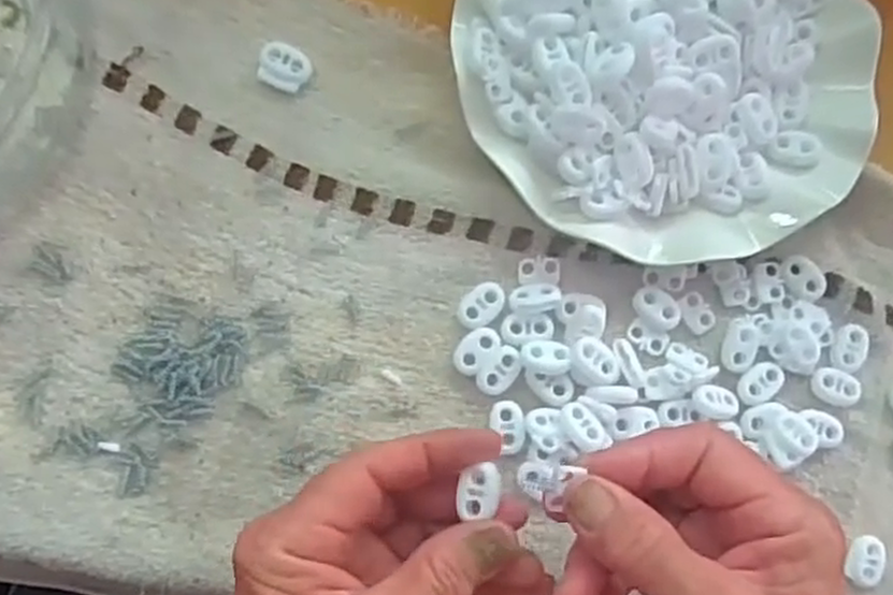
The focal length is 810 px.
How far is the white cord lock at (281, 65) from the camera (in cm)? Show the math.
Opposite edges: (258, 55), (311, 79)
Real size ≈ 2.5 cm
Apparent size = √((311 − 258)² + (79 − 55)²) = 58 px
Distance from the camera = focal length × real size / apparent size = 810 × 2.5 / 58 = 34.9 cm
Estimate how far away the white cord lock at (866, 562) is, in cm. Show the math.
Opposite edges: (866, 534), (866, 590)
Real size ≈ 2.5 cm
Apparent size = 590 − 534 = 56 px
Distance from the camera = focal length × real size / apparent size = 810 × 2.5 / 56 = 36.2 cm
